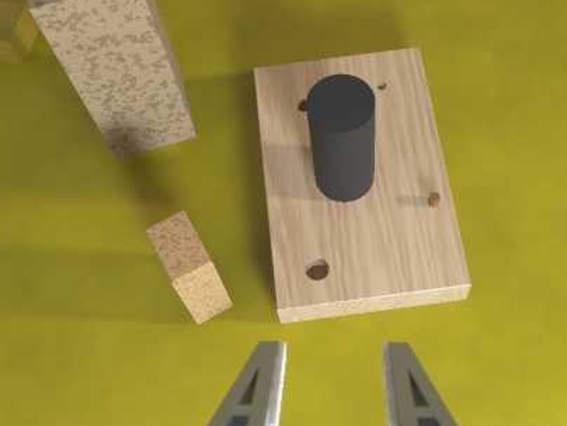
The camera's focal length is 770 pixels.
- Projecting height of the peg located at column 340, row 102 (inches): 2.6
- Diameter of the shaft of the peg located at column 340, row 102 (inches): 1.2
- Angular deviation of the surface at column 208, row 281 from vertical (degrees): 0
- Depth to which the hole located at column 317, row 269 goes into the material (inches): 0.4
